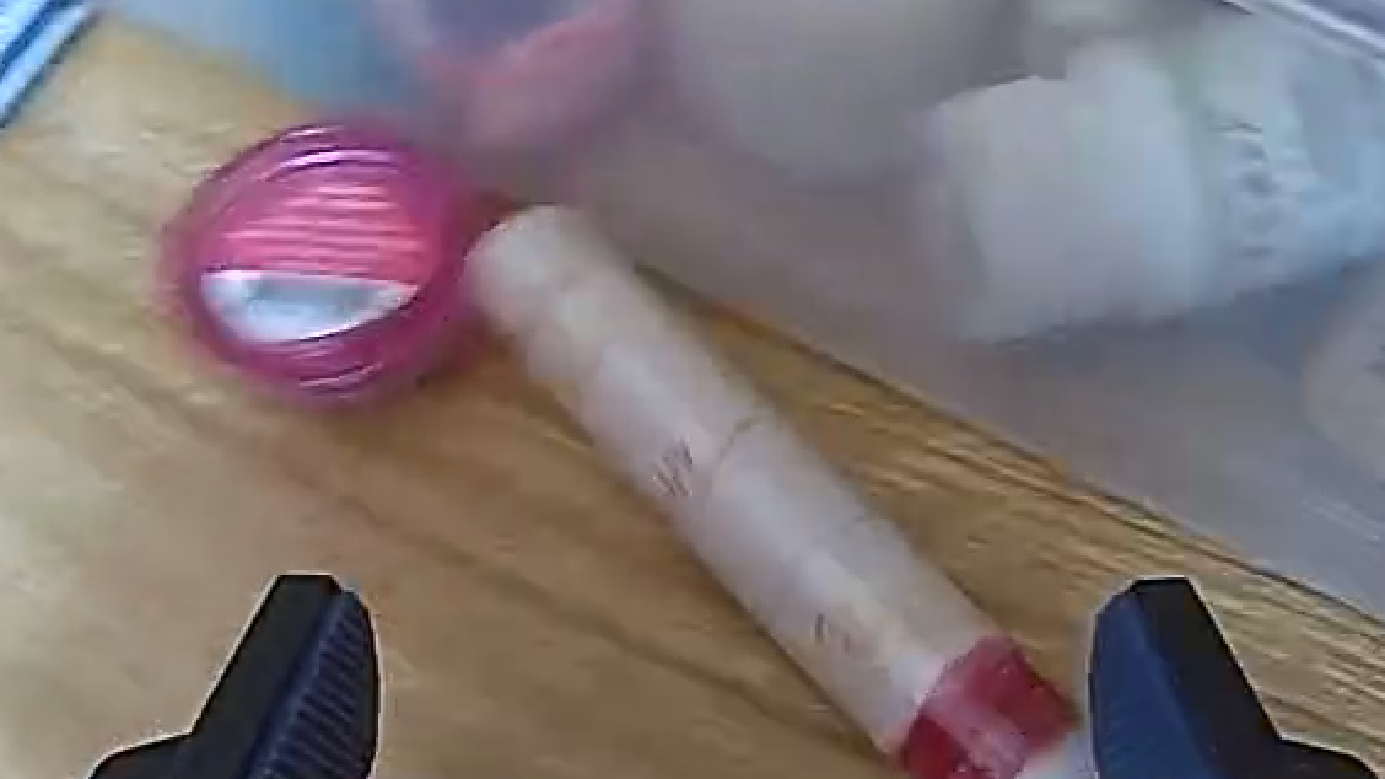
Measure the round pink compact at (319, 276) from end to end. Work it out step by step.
True span ≈ 3.3 cm
Endpoints: (244, 378), (416, 148)
Apparent span = √((416 - 244)² + (378 - 148)²) = 287 px
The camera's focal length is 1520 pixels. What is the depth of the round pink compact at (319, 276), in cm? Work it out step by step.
Depth = focal length × true span / apparent span = 1520 × 3.3 / 287 = 17.5 cm
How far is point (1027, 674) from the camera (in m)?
0.13
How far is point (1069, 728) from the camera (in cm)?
12.6
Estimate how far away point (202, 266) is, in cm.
16.4
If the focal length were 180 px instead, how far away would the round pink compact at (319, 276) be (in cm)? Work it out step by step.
Depth = focal length × true span / apparent span = 180 × 3.3 / 287 = 2.1 cm
